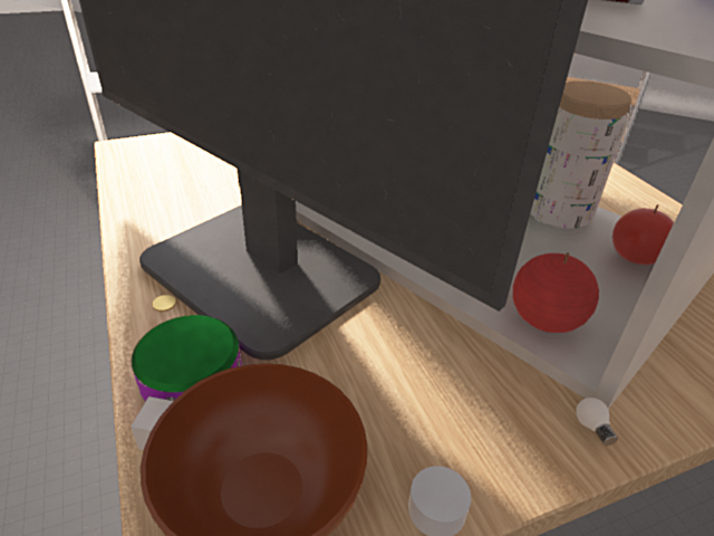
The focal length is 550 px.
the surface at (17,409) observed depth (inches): 50.0
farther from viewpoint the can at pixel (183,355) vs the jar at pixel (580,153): jar
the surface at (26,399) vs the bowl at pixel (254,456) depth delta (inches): 35.0
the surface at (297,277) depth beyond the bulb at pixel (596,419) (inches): 5.4
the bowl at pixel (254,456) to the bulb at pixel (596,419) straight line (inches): 10.3
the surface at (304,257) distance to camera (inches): 23.2
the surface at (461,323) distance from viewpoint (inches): 20.9
